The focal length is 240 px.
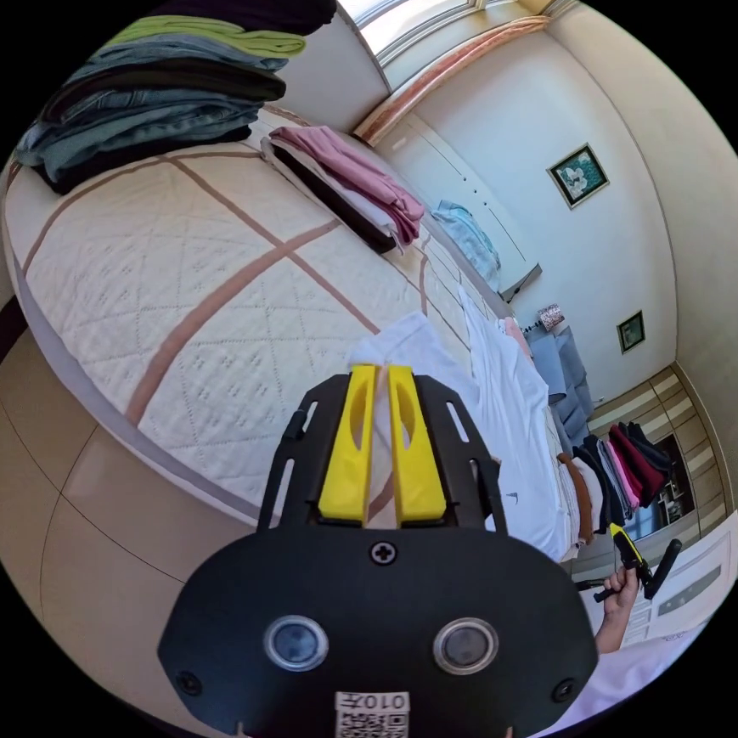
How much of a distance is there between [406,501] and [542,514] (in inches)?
26.67

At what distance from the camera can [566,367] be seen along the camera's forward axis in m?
2.662

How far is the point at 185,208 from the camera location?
0.542 feet

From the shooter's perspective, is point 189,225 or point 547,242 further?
point 547,242

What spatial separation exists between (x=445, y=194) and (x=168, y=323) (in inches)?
106.95

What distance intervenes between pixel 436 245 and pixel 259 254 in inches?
38.22

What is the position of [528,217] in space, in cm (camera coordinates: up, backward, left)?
(167.0, -195.3, -174.7)

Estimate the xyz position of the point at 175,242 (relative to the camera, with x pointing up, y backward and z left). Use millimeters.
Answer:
(109, -148, 167)

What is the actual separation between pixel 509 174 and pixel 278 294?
2921 mm

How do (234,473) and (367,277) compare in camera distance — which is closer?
(234,473)

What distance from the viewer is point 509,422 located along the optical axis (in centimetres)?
49.2

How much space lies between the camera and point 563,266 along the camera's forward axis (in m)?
2.156

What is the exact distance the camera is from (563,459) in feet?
2.791

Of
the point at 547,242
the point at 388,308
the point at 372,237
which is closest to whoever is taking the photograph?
the point at 388,308

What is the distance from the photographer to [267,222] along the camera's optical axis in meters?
0.236

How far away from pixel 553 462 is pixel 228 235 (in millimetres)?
1213

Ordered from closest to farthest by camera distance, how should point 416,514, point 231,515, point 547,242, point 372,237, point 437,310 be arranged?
point 416,514, point 231,515, point 372,237, point 437,310, point 547,242

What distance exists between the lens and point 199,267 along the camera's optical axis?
158 millimetres

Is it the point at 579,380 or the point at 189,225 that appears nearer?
the point at 189,225

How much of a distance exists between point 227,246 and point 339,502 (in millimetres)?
231

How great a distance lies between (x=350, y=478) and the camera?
0.231 ft

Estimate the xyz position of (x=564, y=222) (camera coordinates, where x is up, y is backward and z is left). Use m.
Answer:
(1.675, -1.845, -2.217)

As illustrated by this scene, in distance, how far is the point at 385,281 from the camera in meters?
0.366
